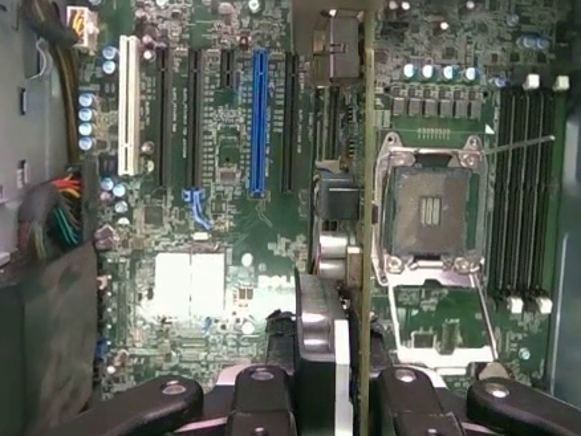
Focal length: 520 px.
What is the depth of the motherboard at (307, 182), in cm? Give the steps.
True span ≈ 30.3 cm
Edge pixels: (100, 185), (558, 180)
Span in the image = √((558 - 100)² + (185 - 180)²) = 458 px
Depth = focal length · true span / span in the image = 520 · 30.3 / 458 = 34.4 cm
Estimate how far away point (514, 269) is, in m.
0.35
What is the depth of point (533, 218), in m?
0.35
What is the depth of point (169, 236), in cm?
34.1
